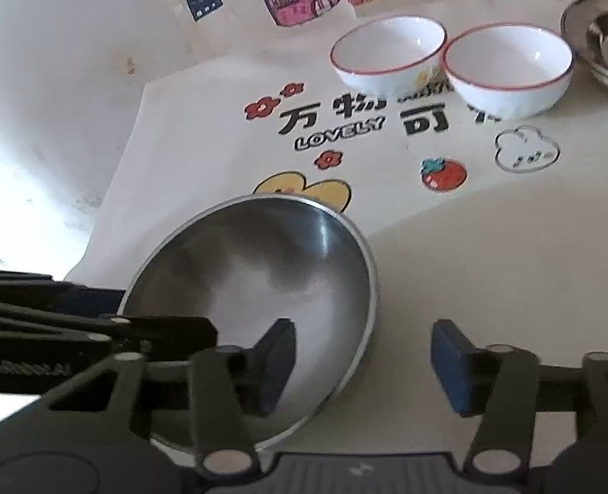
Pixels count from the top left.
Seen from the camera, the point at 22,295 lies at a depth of 19 centimetres.
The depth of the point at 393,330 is 21 centimetres.
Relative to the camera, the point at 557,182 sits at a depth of 23 centimetres.
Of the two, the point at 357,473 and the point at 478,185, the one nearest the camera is the point at 357,473.
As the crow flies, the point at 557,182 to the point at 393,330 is 13 centimetres.
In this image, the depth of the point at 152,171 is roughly 37 centimetres.
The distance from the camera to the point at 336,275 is 19 centimetres.
